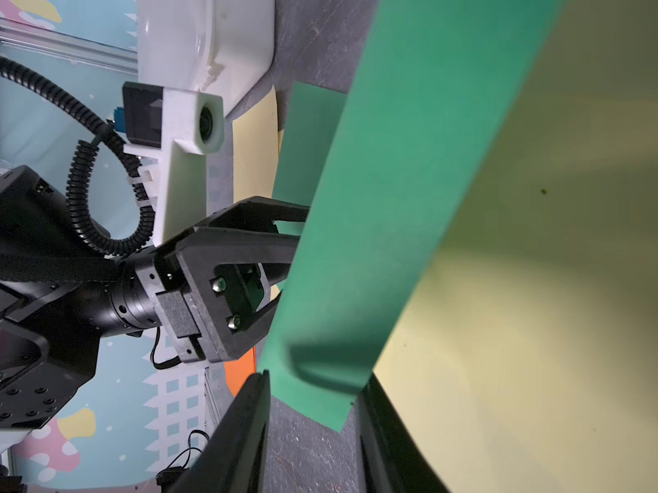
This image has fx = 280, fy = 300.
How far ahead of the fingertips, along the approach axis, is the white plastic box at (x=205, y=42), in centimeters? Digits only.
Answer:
25.9
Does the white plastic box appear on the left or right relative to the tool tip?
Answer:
left
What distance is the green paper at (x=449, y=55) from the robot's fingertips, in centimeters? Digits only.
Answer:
9.7
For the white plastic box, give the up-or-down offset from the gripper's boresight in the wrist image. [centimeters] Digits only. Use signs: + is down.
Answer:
-12.8
